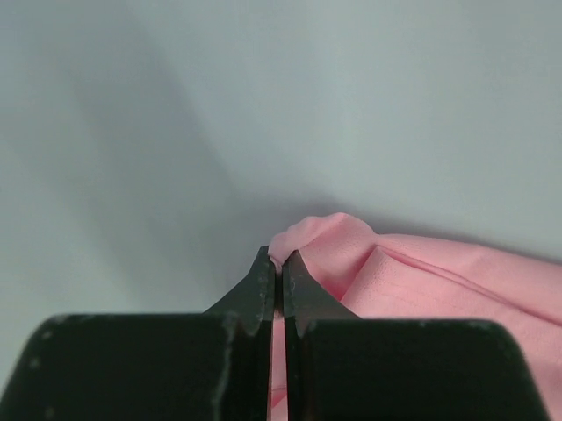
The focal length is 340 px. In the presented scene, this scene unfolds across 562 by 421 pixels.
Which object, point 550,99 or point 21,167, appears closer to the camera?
point 550,99

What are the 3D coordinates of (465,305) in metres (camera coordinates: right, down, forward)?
(0.085, 0.043, 0.157)

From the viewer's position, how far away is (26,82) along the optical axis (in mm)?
143

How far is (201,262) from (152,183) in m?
0.044

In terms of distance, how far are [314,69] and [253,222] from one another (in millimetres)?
71

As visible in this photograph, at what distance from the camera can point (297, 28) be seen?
13.1 cm

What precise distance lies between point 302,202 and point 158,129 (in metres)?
0.071

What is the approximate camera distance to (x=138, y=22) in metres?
0.133

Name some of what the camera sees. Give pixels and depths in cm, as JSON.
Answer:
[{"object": "pink cloth", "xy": [413, 281], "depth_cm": 15.5}]

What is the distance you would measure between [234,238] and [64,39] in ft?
0.359

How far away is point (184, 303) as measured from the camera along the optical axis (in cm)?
17.6

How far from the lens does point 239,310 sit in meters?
0.078

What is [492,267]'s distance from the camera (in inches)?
6.01

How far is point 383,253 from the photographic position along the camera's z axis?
15.2cm

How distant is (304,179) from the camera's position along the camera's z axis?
15.0 centimetres

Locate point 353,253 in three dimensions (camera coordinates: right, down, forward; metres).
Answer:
(0.032, 0.018, 0.154)

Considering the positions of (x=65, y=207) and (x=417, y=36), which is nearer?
(x=417, y=36)
